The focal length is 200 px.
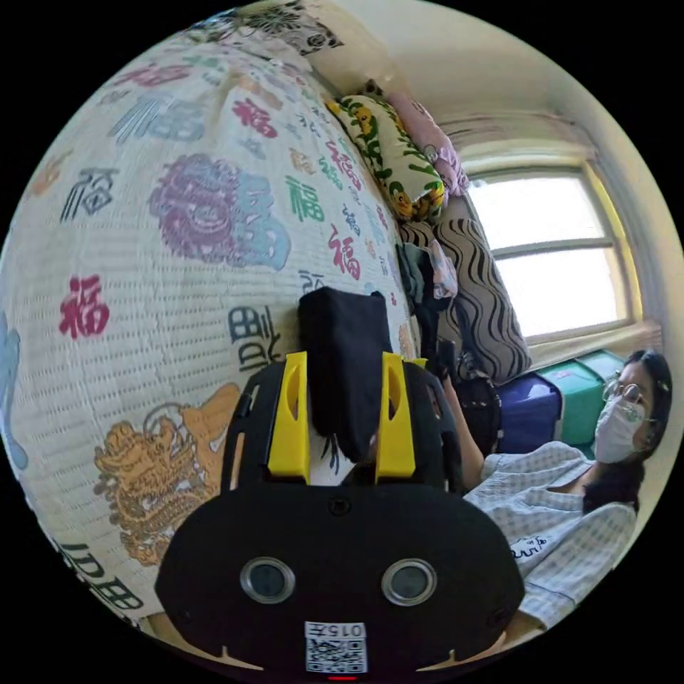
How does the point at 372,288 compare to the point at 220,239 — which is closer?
the point at 220,239

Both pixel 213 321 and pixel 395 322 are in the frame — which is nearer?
pixel 213 321

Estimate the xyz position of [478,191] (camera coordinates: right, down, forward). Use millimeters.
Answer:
(1122, -1328, 1139)

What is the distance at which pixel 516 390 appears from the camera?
0.797 meters

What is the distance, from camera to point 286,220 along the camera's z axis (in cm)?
25.0

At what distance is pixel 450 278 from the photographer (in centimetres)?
84.6

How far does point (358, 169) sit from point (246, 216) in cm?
76.4

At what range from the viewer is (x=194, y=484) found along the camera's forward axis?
0.113 metres

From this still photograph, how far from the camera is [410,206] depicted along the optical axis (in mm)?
939

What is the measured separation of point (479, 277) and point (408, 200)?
1.908 ft

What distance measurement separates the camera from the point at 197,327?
143mm

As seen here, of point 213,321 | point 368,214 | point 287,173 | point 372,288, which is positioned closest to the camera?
point 213,321

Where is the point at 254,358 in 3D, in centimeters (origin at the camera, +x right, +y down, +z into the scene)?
(-9.2, 1.0, 19.0)

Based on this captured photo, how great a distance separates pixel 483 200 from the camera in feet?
3.750

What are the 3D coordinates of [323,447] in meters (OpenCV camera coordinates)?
(-0.030, 0.134, 0.252)

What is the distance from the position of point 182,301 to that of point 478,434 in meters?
1.022

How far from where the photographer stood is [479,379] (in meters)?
0.951

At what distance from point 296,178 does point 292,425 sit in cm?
40.5

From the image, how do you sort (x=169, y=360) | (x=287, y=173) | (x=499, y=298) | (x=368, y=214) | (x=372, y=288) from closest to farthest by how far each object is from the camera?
(x=169, y=360) → (x=287, y=173) → (x=372, y=288) → (x=368, y=214) → (x=499, y=298)

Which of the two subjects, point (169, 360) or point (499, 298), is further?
point (499, 298)

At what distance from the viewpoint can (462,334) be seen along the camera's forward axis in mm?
1031

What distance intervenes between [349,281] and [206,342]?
291 millimetres

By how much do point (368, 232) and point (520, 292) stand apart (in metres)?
1.451
